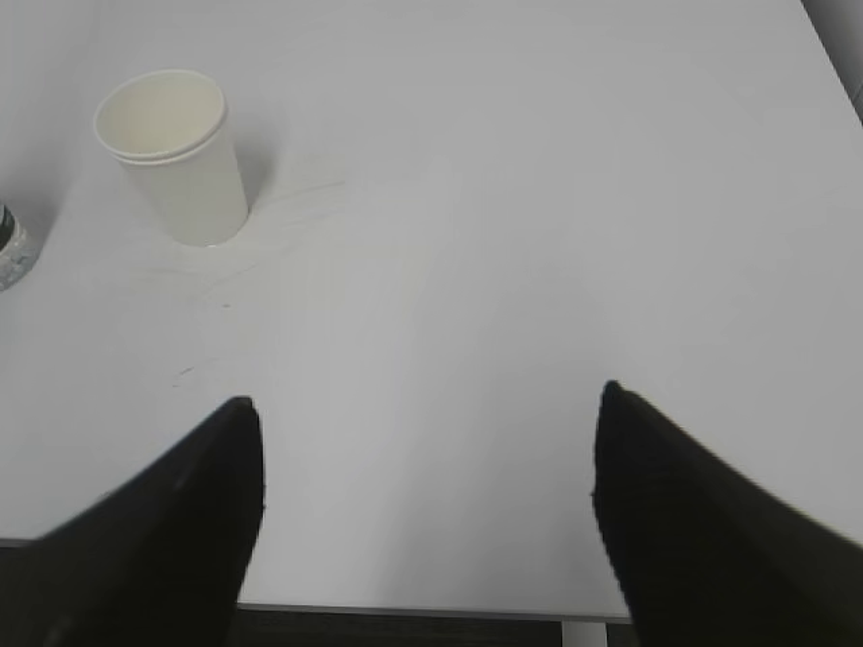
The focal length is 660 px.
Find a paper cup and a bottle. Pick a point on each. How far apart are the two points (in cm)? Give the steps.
Paper cup: pixel (159, 124), depth ≈ 40.6 cm
Bottle: pixel (19, 248), depth ≈ 41.6 cm
Offset in the image plane ≈ 11.8 cm
Depth offset = 41.6 − 40.6 = 1.0 cm
Straight-line distance = √(offset in the image plane² + depth offset²) = √(11.8² + 1.0²) = 11.8 cm
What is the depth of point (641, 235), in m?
0.43
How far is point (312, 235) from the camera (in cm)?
43.3
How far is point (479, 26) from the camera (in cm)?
55.4
